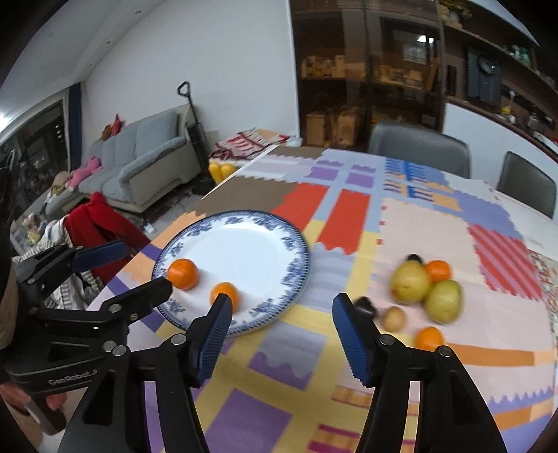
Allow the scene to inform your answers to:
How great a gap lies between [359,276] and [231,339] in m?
0.168

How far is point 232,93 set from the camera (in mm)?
1463

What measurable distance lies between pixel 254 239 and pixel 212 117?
187.2 centimetres

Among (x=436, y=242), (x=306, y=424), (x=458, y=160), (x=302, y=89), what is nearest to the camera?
(x=306, y=424)

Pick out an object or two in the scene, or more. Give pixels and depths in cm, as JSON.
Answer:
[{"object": "loose orange", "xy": [430, 339], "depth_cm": 15.6}]

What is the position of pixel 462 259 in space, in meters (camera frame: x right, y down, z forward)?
(0.284, 0.030, 0.251)

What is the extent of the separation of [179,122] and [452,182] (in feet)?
7.299

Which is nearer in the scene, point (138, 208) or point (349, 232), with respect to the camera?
point (349, 232)

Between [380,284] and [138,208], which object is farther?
[138,208]

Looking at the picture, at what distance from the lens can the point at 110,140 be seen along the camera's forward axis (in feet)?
7.128

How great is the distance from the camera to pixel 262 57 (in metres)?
1.173

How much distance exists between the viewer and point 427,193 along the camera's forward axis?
0.399 meters

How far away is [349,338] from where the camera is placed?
8.6cm

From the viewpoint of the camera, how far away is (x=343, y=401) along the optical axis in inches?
5.84

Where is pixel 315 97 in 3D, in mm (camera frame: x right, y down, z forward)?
(210, -903, 1127)

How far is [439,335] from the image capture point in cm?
15.5

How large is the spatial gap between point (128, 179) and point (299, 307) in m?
1.739

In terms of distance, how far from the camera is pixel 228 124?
5.532 ft
